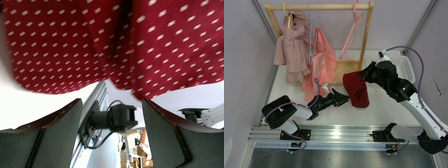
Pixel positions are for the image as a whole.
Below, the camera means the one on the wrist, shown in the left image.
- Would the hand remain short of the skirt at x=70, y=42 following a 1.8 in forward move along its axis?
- yes
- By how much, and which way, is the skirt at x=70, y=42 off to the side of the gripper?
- left 1.9 in
